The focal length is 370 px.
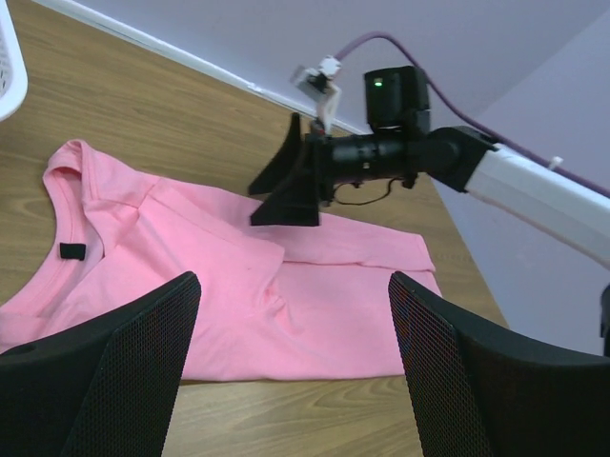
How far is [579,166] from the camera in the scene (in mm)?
761

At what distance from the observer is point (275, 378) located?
38.4 cm

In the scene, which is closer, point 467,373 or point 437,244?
point 467,373

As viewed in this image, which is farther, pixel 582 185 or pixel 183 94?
pixel 183 94

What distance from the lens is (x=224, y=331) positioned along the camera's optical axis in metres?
0.373

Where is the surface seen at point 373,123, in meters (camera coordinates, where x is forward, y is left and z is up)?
(0.432, -0.076, 0.128)

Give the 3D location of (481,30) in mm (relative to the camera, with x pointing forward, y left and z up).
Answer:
(734, -346, 404)

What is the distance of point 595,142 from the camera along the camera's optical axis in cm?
74.7

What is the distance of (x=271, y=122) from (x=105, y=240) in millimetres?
385

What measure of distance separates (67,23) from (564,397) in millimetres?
616

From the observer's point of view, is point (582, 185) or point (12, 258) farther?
point (582, 185)

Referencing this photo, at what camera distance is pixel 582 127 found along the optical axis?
768mm

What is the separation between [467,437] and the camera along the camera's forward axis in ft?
0.259

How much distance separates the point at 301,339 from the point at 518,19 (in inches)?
29.93

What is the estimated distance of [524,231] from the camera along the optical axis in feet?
2.695

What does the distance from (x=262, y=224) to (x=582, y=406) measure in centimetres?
38.5

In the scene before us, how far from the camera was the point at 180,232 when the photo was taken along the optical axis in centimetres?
39.7
